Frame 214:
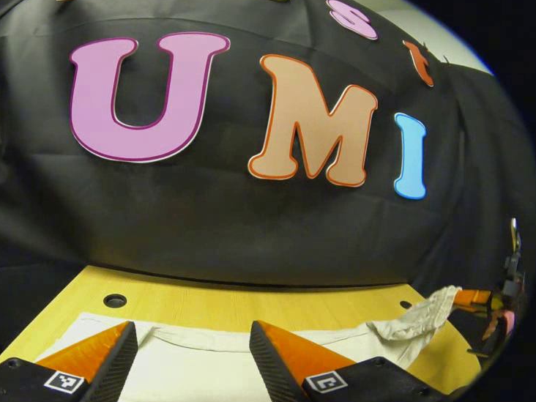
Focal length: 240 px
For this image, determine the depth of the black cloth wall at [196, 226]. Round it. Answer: ~46 cm.
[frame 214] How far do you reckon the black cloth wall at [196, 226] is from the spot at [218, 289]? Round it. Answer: ~19 cm.
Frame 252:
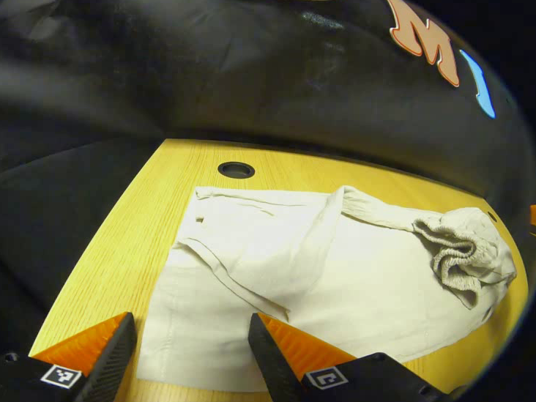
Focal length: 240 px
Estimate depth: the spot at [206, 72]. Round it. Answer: ~31 cm.
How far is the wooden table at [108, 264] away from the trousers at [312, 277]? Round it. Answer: ~17 cm.
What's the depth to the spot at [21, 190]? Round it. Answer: ~24 cm.
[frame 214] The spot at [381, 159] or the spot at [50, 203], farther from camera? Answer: The spot at [381, 159].
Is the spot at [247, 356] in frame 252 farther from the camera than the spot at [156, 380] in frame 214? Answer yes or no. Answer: No.
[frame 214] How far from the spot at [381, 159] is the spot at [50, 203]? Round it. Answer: ~81 cm.
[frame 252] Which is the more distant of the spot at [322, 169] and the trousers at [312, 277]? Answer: The spot at [322, 169].
